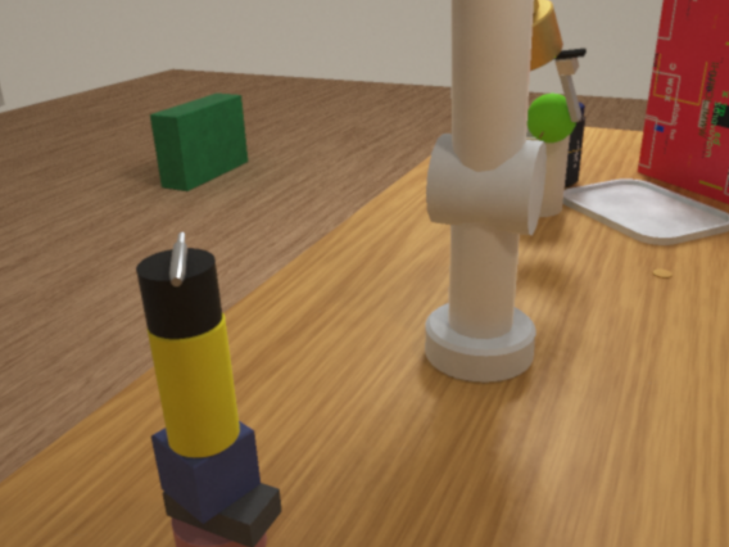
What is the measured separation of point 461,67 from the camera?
0.513 m

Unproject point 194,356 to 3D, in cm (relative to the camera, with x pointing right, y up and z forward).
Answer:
(-9.0, -4.4, 36.7)

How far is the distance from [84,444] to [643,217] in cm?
75.7

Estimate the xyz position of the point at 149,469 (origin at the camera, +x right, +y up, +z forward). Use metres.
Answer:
(-0.164, -0.149, 0.527)

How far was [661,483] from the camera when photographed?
0.497 m

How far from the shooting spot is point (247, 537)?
1.359 ft

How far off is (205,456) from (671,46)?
3.095 ft

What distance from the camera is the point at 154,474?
52.2 cm

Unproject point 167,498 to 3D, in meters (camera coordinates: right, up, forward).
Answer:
(-0.124, -0.141, 0.434)

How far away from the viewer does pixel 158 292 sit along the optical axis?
35.0 cm

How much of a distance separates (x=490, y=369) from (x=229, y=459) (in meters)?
0.274

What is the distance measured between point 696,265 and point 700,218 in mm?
152

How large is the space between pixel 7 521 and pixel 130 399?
146mm

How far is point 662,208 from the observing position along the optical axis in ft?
3.209

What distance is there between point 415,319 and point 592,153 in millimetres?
684

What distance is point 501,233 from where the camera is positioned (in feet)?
1.878

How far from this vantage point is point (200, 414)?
0.382 metres

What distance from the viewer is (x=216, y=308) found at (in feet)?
1.211
